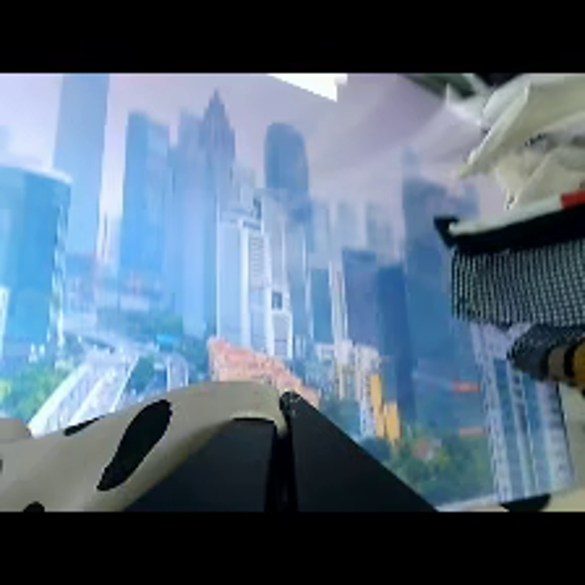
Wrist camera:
Question: Is the separation between pixel 455,476 and the camera under 60 cm?
Answer: no

Question: Depth check: which is nearer the camera, pixel 429,244 or pixel 66,139?
Answer: pixel 66,139

Question: Ranking pixel 325,299 and pixel 518,484 by distance from the camera, which comes out farther?
Answer: pixel 518,484

Question: Range to pixel 421,197? In centimetres, please.
Answer: 106.0 cm

Question: Compute the depth of pixel 197,168 in camera coordinates. In centimetres, please.
Answer: 76.8 cm

Question: how far is pixel 429,244 from pixel 66,139 in real life
In centimetres, please.
Answer: 60.5 cm

